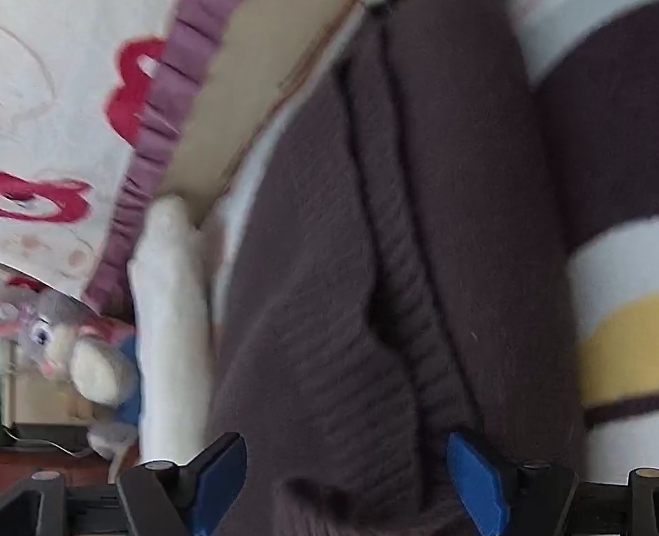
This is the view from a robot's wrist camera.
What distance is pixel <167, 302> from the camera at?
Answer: 62.8 cm.
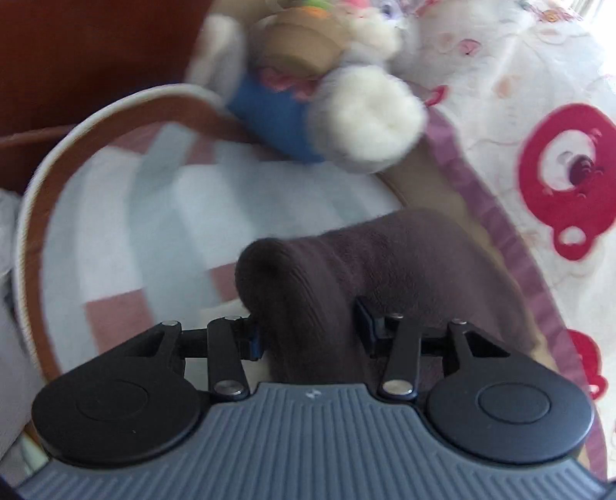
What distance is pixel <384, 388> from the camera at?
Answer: 6.5 cm.
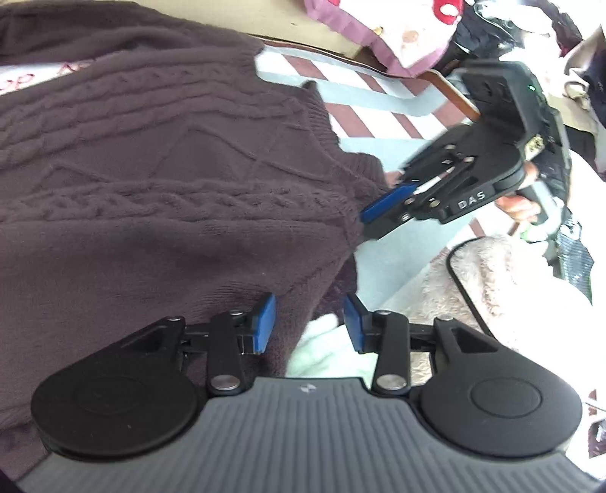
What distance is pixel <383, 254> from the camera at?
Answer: 30.2 cm.
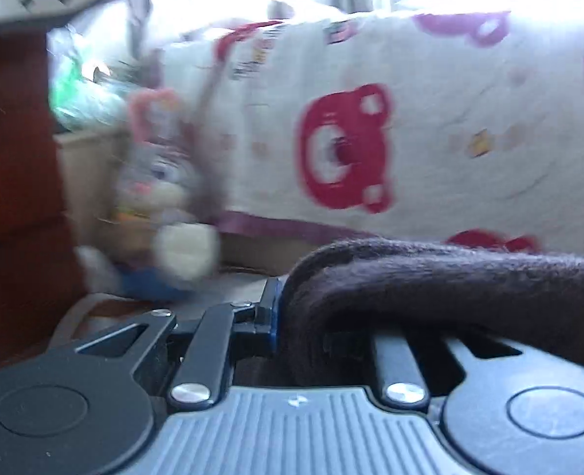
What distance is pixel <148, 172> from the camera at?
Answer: 79.2 cm.
